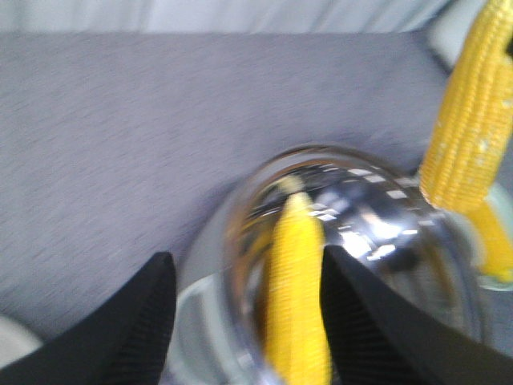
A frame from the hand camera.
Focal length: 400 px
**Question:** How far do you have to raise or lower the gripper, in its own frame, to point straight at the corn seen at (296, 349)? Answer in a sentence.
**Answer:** The up/down offset of the corn seen at (296, 349) from the tool axis, in the gripper's frame, is 157 millimetres down.

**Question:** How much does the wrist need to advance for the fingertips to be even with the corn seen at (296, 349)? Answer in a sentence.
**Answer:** Depth-wise, along the approach, the corn seen at (296, 349) lies in front of the fingers by 128 millimetres.

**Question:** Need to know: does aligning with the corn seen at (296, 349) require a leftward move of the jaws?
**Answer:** no

